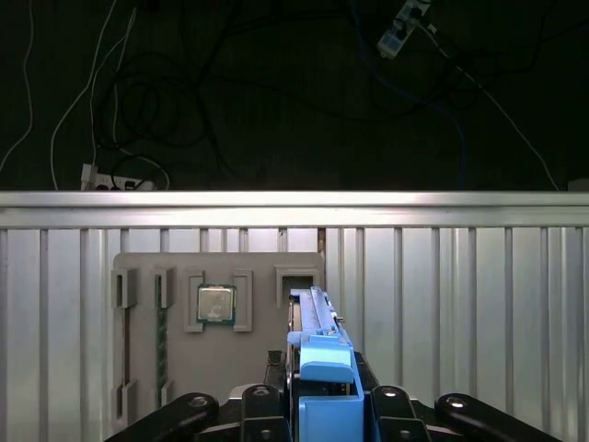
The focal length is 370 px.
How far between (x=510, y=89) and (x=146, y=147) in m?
1.252

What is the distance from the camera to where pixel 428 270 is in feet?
1.247

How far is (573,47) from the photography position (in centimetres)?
125.6

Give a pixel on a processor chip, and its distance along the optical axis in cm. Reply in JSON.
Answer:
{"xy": [216, 305], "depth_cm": 34.8}

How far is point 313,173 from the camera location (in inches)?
47.62

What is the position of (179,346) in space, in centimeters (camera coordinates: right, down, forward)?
(-11.4, 11.9, 35.7)

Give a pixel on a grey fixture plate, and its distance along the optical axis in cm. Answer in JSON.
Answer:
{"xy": [137, 367], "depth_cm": 35.5}

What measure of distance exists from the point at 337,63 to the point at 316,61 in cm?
7.2

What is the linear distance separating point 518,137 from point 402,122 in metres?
0.413

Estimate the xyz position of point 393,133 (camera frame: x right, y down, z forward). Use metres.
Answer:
(0.334, -0.310, 1.225)

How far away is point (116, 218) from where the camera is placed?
1.198 ft

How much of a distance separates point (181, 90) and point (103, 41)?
1.007 feet

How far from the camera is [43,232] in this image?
36.3cm

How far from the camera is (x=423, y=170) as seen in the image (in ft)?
4.036

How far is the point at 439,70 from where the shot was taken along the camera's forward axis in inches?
48.46

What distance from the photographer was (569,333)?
387 mm

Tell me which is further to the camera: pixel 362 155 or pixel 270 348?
pixel 362 155

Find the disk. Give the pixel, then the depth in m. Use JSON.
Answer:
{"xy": [317, 336], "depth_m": 0.141}

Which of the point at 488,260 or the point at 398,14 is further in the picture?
the point at 398,14
